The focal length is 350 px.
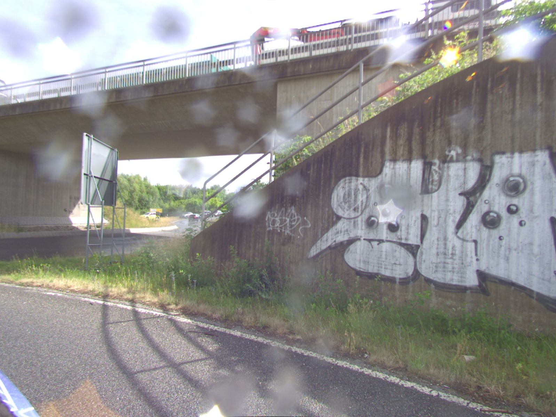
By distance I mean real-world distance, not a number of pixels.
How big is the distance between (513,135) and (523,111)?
336 millimetres

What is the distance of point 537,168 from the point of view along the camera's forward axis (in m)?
4.43

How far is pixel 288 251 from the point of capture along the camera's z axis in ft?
21.9

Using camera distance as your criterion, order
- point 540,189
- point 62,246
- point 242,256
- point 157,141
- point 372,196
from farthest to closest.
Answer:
point 157,141 > point 62,246 > point 242,256 > point 372,196 > point 540,189

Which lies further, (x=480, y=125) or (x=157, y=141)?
(x=157, y=141)

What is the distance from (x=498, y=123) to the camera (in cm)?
473

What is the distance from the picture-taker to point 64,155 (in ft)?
79.2

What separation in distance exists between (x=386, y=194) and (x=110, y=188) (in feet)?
28.3

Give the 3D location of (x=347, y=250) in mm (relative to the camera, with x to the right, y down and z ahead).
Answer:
(1195, 707, 5992)

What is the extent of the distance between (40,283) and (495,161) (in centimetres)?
856

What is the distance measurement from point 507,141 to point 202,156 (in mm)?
21058

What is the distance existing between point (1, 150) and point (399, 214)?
2609 cm

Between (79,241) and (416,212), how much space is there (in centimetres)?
1770

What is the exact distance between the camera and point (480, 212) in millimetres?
4817

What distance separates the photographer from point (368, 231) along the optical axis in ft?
19.1

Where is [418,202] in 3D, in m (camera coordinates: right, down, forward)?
(2.16, -0.10, 5.35)

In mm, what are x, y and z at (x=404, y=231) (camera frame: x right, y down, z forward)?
(1981, 360, 5465)

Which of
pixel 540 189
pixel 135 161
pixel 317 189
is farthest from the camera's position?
pixel 135 161

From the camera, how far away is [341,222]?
611cm

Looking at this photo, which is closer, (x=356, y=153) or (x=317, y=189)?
(x=356, y=153)

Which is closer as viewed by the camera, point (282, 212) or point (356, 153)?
point (356, 153)

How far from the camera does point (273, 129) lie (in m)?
7.18

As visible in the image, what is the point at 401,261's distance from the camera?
5434mm
